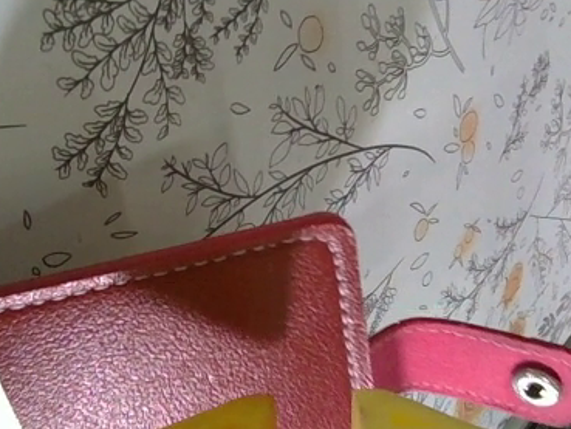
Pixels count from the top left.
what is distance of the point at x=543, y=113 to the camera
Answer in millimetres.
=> 268 mm
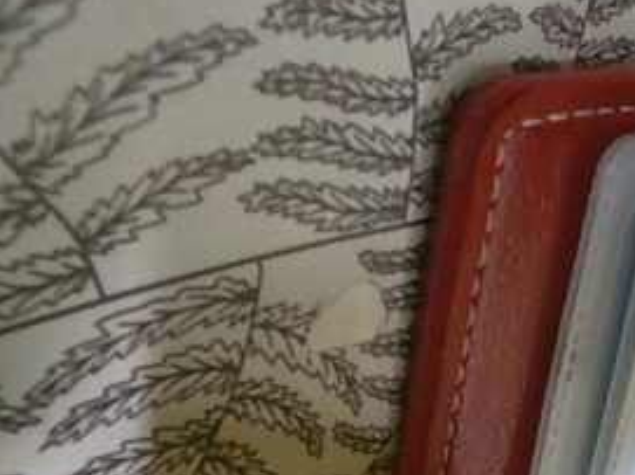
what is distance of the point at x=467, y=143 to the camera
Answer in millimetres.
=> 71 mm
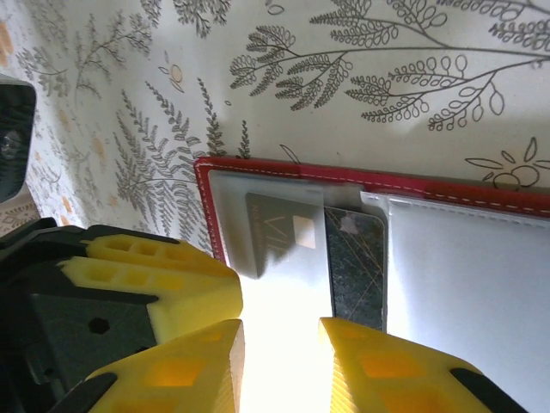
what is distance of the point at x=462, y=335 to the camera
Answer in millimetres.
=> 93 mm
